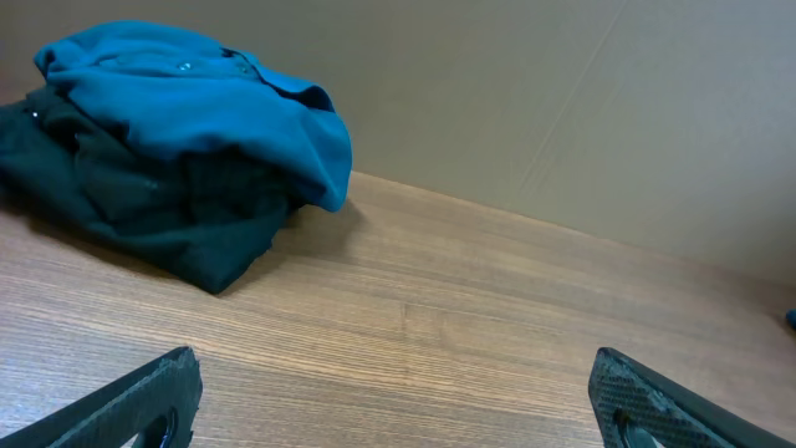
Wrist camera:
(1) To tow the cloth @ column 192, row 210 further from the centre of the photo, which side of it should the rope be tied to, right or left?
Solution: Left.
(2) Would it be wrong to say the blue fabric @ column 183, row 95 is in the right half of the picture?
Solution: Yes.
(3) With x increasing rightward, is the step dx from the image centre to the cloth @ column 192, row 210 positive?
Solution: No.
